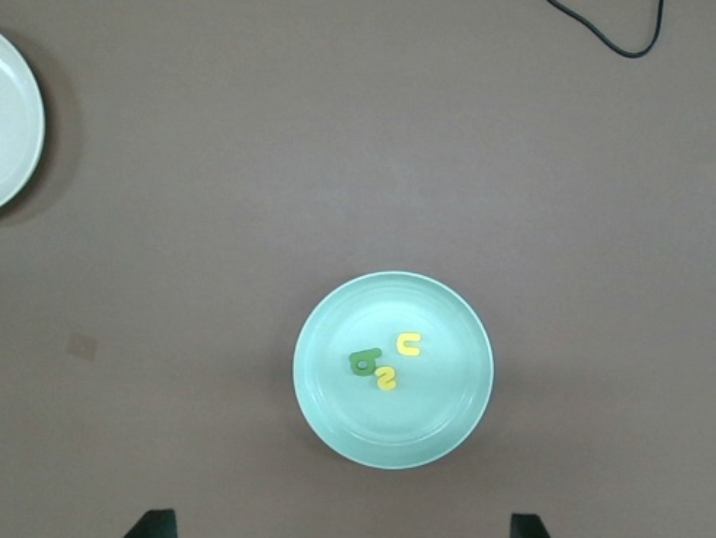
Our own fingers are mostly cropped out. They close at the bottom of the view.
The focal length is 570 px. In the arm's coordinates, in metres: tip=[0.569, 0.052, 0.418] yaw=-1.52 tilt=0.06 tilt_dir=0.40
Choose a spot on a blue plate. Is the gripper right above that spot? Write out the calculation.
Blue plate: pixel (393, 357)
Going straight down, the gripper lands at: (380, 356)
Error right in the image ~ 0.013 m
Error up in the image ~ -0.001 m
Image right, in the arm's axes = (cos(yaw), sin(yaw)) = (cos(-1.52), sin(-1.52)) = (0.051, -0.999)
Image up, in the arm's axes = (-sin(yaw), cos(yaw)) = (0.999, 0.051)
Move = error right * image right + error up * image up = 0.013 * (0.051, -0.999) + (-0.001) * (0.999, 0.051) = (0.000, -0.013) m
Target = tip + move = (0.569, 0.052) + (0.000, -0.013) = (0.569, 0.039) m
Distance to move = sqrt(0.000**2 + (-0.013)**2) = 0.013 m
Lined up (within 0.02 m)? 0.013 < 0.02, so yes
